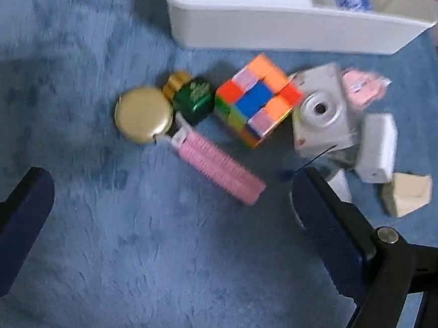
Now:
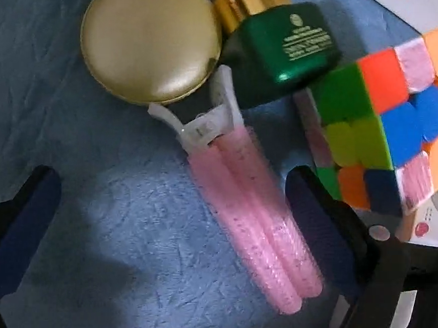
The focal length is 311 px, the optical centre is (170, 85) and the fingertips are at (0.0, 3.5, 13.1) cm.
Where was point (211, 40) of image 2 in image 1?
[167, 105]
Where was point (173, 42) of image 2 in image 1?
[154, 112]
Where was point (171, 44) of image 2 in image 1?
[153, 113]
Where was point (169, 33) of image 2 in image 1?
[150, 109]
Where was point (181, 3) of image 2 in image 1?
[150, 96]
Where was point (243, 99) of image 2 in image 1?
[189, 122]
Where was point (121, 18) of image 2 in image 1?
[130, 111]
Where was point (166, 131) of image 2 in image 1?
[165, 145]
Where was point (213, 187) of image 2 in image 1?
[193, 160]
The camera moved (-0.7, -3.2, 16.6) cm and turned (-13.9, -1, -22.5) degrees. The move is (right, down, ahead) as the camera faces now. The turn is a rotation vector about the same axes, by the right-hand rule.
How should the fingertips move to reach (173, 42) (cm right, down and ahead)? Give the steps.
In image 1: (154, 112)
Lens distortion: too large to triangulate
Estimated depth ≈ 11.1 cm
Right of the camera = (x - centre x) · depth / focal length = (173 - 170) · 11.1 / 311 = 0.1 cm
Down from the camera = (y - centre y) · depth / focal length = (42 - 85) · 11.1 / 311 = -1.5 cm
Offset = (right, down, depth) - fingertips = (0.1, -1.5, 11.1) - (0.0, 3.5, 13.1) = (0.1, -5.0, -2.0) cm
Between the fingers? no
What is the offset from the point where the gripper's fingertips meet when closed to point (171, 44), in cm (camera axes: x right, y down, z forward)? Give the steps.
In image 1: (153, 113)
Lens distortion: too large to triangulate
Estimated depth ≈ 11.1 cm
Right of the camera = (x - centre x) · depth / focal length = (171 - 170) · 11.1 / 311 = 0.0 cm
Down from the camera = (y - centre y) · depth / focal length = (44 - 85) · 11.1 / 311 = -1.5 cm
Offset = (right, down, depth) - fingertips = (0.0, -1.5, 11.1) - (0.0, 3.5, 13.1) = (0.0, -5.0, -2.0) cm
Between the fingers? no
